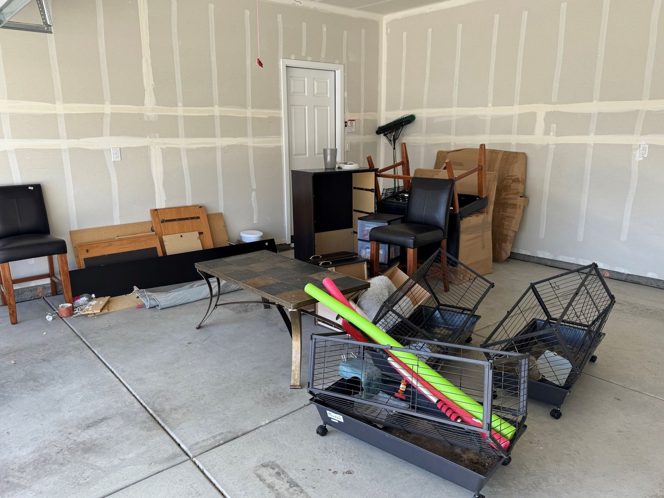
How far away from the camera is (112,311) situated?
3882 millimetres

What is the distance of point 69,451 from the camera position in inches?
85.4

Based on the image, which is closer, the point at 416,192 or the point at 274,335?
the point at 274,335

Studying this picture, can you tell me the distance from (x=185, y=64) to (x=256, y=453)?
154 inches

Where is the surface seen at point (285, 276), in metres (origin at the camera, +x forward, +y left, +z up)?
(3.01, 0.29, -0.17)

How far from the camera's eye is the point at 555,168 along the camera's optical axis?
492cm

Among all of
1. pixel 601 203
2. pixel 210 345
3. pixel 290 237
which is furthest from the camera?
pixel 290 237

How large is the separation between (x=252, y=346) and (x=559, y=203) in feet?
11.5

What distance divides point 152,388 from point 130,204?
2.43 m

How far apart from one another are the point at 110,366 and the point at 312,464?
1575 mm

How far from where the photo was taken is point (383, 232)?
4007mm

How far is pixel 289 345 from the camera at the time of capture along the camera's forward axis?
3248 mm

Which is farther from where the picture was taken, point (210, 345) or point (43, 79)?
point (43, 79)

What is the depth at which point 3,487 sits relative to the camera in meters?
1.95

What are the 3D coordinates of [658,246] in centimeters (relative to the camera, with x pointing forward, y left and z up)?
(434, -291, 2)

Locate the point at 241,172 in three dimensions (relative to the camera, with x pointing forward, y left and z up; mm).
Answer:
(5250, 984, 830)

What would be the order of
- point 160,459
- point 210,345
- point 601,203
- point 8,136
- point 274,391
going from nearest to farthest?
point 160,459, point 274,391, point 210,345, point 8,136, point 601,203

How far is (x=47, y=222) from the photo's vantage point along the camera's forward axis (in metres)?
4.02

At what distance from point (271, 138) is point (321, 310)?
2.70 metres

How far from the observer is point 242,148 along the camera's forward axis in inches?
205

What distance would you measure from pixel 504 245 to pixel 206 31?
376 cm

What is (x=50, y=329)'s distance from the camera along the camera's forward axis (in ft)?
11.6

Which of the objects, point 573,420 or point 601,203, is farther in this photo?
point 601,203
